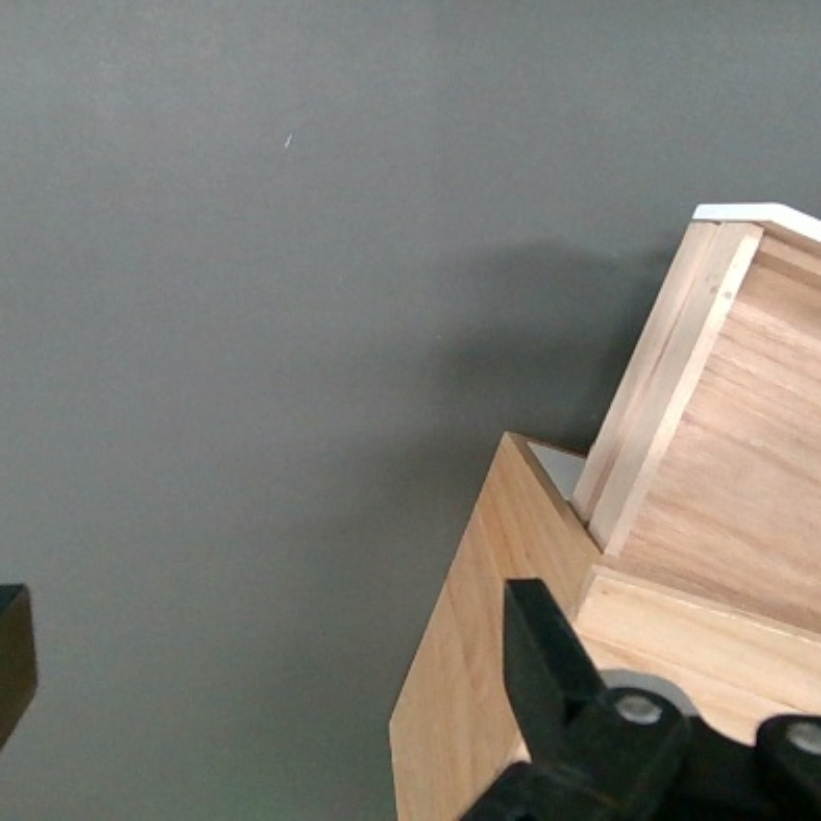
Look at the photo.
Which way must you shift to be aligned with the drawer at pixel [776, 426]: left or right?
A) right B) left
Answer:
A)
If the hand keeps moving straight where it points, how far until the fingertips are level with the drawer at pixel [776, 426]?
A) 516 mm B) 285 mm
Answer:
B)
